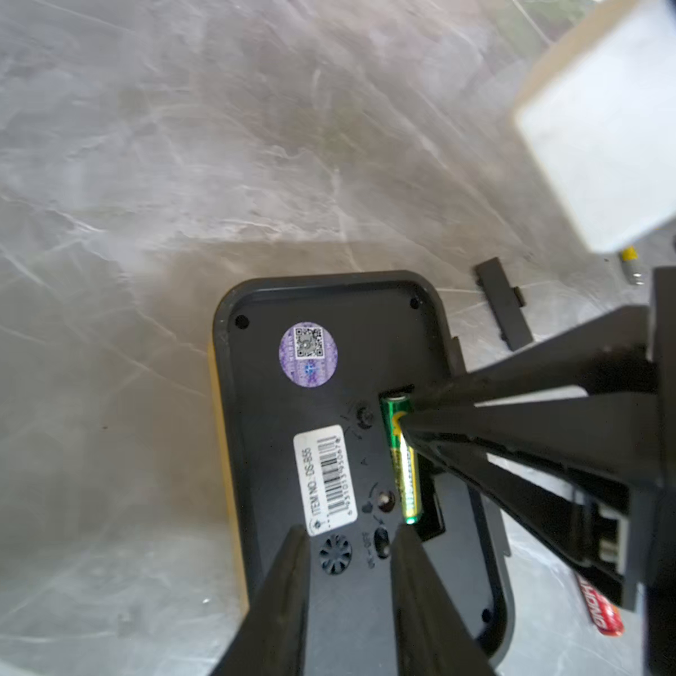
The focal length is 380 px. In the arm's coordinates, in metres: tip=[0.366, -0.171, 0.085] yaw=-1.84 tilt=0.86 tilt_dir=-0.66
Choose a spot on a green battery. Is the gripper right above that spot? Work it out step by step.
Green battery: at (409, 474)
Going straight down, the gripper lands at: (278, 514)
Gap right in the image ≈ 0.041 m
Gap up in the image ≈ 0.016 m
Image right, in the arm's axes = (cos(yaw), sin(yaw)) = (cos(-1.84), sin(-1.84)) = (-0.266, -0.964)
Image up, in the arm's axes = (-sin(yaw), cos(yaw)) = (0.964, -0.266)
Move = gap right × image right + gap up × image up = 0.041 × (-0.266, -0.964) + 0.016 × (0.964, -0.266) = (0.005, -0.044) m
Goal = tip + move = (0.366, -0.171) + (0.005, -0.044) = (0.371, -0.215) m
Length of the move = √(0.005² + (-0.044)²) = 0.044 m
Lined up (within 0.02 m)? 0.044 ≥ 0.02, so no
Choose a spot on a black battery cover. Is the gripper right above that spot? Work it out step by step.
Black battery cover: at (505, 305)
Going straight down, the gripper lands at: (278, 514)
Gap right in the image ≈ 0.135 m
Gap up in the image ≈ 0.107 m
Image right, in the arm's axes = (cos(yaw), sin(yaw)) = (cos(-1.84), sin(-1.84)) = (-0.266, -0.964)
Image up, in the arm's axes = (-sin(yaw), cos(yaw)) = (0.964, -0.266)
Move = gap right × image right + gap up × image up = 0.135 × (-0.266, -0.964) + 0.107 × (0.964, -0.266) = (0.067, -0.159) m
Goal = tip + move = (0.366, -0.171) + (0.067, -0.159) = (0.433, -0.330) m
Length of the move = √(0.067² + (-0.159)²) = 0.173 m
Lined up (within 0.02 m)? 0.173 ≥ 0.02, so no
